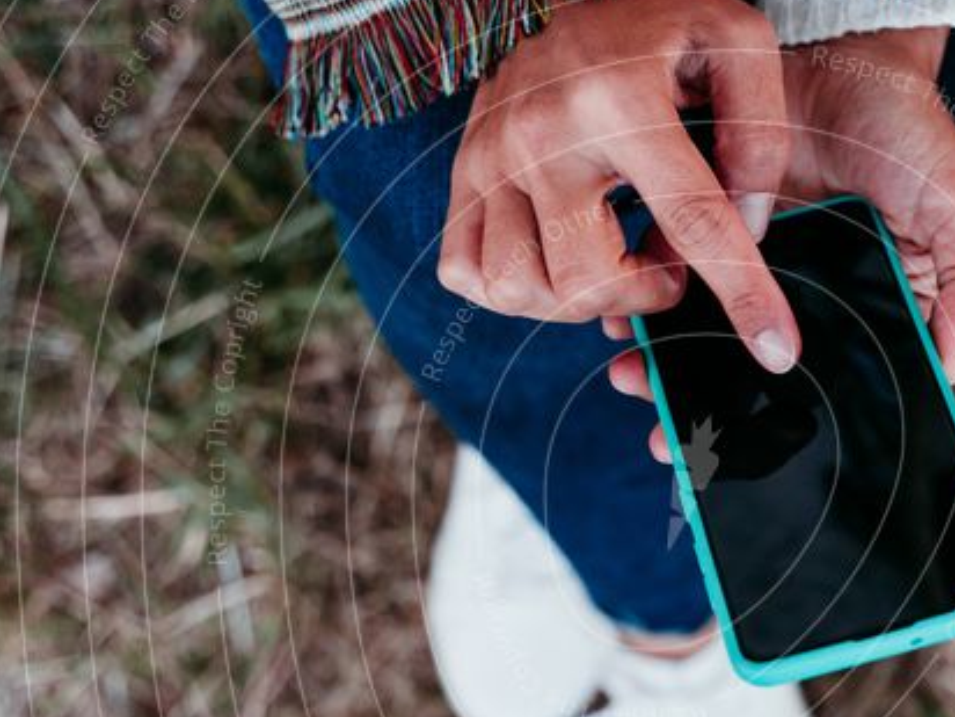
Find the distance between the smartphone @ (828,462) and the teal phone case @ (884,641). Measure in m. 0.063 m or so.
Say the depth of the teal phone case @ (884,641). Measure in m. The depth is 0.499 m.
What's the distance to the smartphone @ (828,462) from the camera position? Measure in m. Close to 0.511 m.
